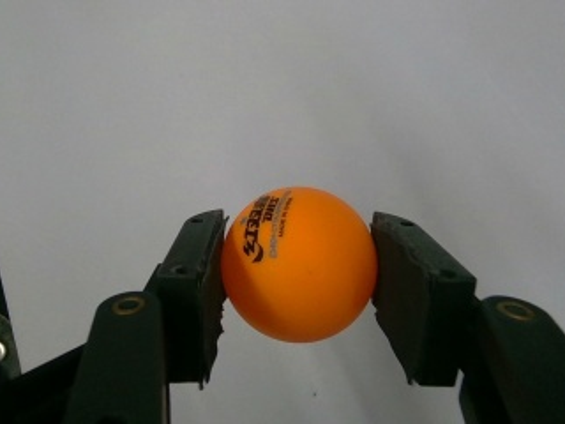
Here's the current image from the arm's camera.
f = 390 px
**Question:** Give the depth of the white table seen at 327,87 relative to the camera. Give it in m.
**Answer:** 0.219

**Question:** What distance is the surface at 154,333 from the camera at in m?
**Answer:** 0.061

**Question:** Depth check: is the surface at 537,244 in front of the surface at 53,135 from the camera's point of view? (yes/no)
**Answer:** yes

